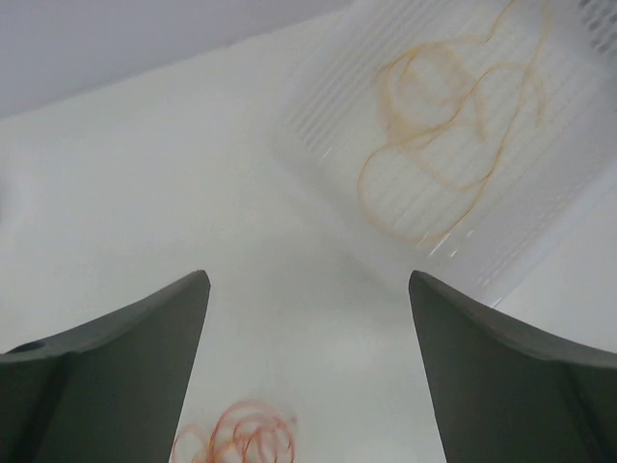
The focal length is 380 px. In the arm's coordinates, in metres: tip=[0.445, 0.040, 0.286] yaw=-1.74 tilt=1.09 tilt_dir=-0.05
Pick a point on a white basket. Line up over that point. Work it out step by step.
White basket: pixel (560, 169)
Where the gripper would land: (365, 299)
Error right in the picture ~ 0.210 m
Error up in the picture ~ 0.133 m
Picture right, in the arm's axes = (cos(yaw), sin(yaw)) = (cos(-1.74), sin(-1.74)) = (-0.168, -0.986)
Picture up, in the arm's axes = (-sin(yaw), cos(yaw)) = (0.986, -0.168)
Move = error right * picture right + error up * picture up = 0.210 * (-0.168, -0.986) + 0.133 * (0.986, -0.168) = (0.096, -0.229) m
Target = tip + move = (0.445, 0.040) + (0.096, -0.229) = (0.541, -0.189) m
Length of the move = sqrt(0.096**2 + (-0.229)**2) = 0.248 m
Lined up already (within 0.02 m)? 0.248 >= 0.02, so no
